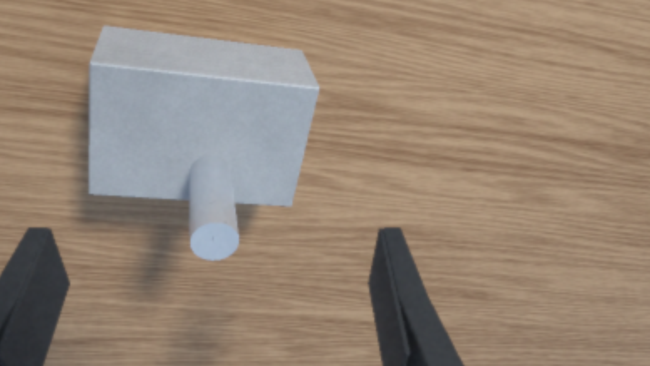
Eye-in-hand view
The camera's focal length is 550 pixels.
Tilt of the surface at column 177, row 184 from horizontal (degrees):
0 degrees
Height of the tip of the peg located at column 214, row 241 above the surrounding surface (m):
0.03 meters
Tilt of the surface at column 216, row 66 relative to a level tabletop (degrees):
90 degrees
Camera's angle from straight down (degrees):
37 degrees
